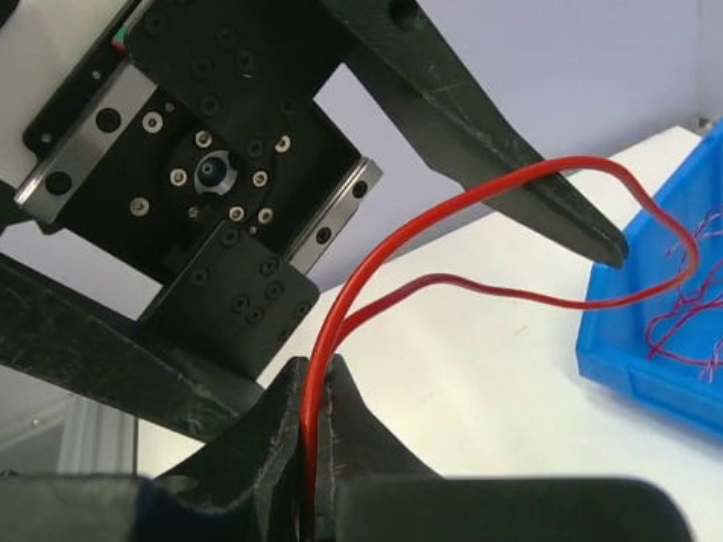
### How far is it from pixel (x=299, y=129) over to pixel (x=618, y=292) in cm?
34.6 centimetres

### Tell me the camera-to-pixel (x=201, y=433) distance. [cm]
14.9 centimetres

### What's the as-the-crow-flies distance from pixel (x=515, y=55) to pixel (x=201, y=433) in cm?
58.8 centimetres

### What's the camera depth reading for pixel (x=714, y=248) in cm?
54.3 centimetres

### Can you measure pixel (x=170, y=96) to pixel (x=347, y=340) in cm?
47.9 centimetres

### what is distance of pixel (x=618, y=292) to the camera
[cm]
45.2 centimetres

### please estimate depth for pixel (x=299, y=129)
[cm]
18.3 centimetres

